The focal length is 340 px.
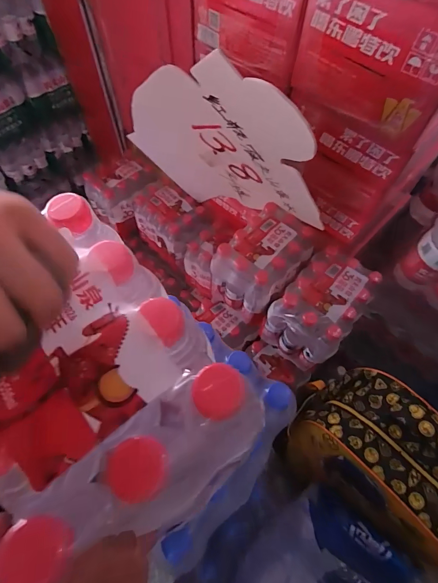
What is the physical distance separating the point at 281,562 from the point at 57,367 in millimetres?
424

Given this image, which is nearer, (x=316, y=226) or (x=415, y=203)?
(x=316, y=226)

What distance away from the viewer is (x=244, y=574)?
45.0 centimetres

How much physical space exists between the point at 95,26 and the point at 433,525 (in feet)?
4.578

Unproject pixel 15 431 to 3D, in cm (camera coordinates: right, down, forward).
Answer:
(-11.1, 7.7, 18.5)

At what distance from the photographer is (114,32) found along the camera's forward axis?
1.003 m

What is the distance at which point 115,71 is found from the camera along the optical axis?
3.601ft

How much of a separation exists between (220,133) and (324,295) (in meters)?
0.432

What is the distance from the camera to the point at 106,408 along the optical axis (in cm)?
19.2

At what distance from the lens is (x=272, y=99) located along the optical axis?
0.513 metres

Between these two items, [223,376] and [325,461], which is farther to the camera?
[325,461]

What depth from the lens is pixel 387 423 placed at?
515 mm

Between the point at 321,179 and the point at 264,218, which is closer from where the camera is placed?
the point at 321,179

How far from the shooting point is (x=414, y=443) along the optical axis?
1.640 ft

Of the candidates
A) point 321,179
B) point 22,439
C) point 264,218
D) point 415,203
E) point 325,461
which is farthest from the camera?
point 415,203

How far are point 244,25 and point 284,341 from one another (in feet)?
2.246

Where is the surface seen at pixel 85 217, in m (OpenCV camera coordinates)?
(-0.105, -0.058, 0.267)

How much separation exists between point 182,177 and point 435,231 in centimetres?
72.5

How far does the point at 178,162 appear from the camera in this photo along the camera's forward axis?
3.331ft

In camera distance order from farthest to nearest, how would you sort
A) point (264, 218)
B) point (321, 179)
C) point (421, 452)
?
point (264, 218) → point (321, 179) → point (421, 452)

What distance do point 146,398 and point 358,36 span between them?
24.91 inches

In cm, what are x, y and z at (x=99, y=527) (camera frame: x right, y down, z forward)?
(-6.1, 12.1, 17.4)

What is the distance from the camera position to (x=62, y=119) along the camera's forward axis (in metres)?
1.380
